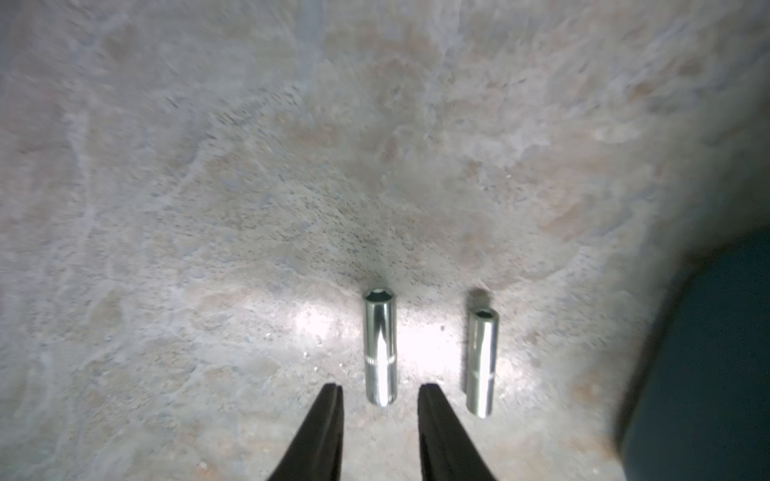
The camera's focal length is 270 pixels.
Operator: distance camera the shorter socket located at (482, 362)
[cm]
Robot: Approx. 12 cm
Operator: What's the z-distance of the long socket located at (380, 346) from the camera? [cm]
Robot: Approx. 12 cm
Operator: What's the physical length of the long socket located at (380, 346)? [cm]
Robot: Approx. 6 cm
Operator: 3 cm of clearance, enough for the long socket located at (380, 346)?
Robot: Yes
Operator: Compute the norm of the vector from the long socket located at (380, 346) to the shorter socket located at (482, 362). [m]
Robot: Approx. 0.04 m
